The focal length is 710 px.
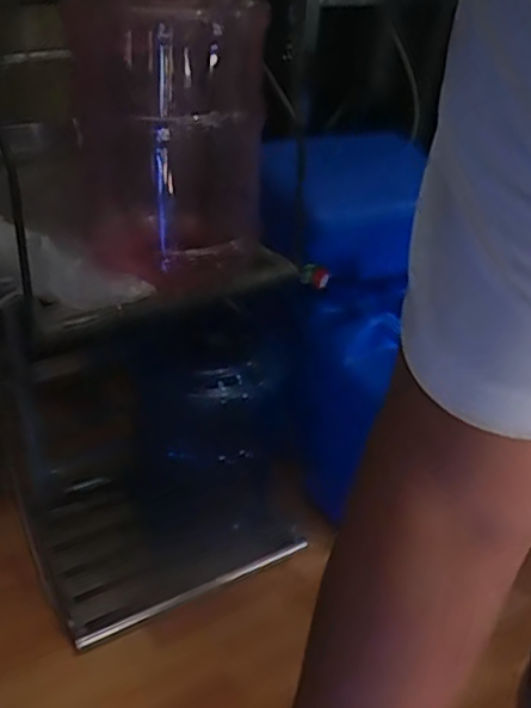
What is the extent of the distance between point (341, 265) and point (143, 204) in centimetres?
38.9

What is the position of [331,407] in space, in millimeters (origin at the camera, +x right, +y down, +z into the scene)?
(120, 98, 1323)

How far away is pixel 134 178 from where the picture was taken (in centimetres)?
111.9

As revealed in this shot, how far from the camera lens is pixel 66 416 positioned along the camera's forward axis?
1.438 meters

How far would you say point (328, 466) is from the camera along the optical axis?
4.513 ft

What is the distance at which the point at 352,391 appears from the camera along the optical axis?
4.348 feet

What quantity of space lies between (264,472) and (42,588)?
1.425ft

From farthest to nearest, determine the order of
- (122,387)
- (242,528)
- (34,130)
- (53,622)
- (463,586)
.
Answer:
(122,387) → (242,528) → (53,622) → (34,130) → (463,586)

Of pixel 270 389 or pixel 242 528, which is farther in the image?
pixel 242 528

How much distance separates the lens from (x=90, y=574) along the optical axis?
127.0 cm

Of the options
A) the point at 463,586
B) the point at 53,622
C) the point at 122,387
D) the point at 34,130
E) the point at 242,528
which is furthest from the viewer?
the point at 122,387

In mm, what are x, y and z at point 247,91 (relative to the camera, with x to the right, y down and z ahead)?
(-24, -353, 942)

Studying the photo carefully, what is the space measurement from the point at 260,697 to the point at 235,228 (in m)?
0.719

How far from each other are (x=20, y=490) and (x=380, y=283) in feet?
2.557

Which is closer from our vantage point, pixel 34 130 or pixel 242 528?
pixel 34 130

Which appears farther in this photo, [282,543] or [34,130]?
[282,543]

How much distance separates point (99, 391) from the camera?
4.749 ft

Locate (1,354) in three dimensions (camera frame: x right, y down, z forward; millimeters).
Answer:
(-541, 0, 1439)

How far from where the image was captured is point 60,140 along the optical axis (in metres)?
1.125

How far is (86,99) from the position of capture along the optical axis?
3.783 ft

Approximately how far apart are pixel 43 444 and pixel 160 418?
0.235 metres

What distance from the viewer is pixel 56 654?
3.791ft

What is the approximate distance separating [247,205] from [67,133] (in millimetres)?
334
